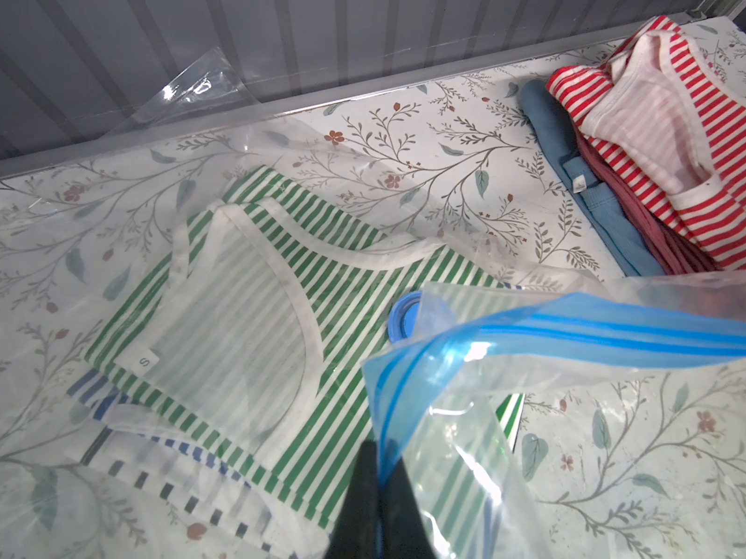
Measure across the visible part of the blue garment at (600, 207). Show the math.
Real span: about 21.8 cm
Edge pixels: (525, 84), (642, 275)
Span in the image = sqrt((642 - 525)^2 + (275 - 84)^2) = 224 px
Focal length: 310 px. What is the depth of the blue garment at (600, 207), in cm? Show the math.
Depth = focal length * real span / span in the image = 310 * 21.8 / 224 = 30.2 cm
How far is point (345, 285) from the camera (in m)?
0.252
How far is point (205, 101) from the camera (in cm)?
32.1
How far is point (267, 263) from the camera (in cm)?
25.1
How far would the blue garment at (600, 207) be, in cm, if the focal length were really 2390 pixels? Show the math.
Depth = focal length * real span / span in the image = 2390 * 21.8 / 224 = 232.6 cm
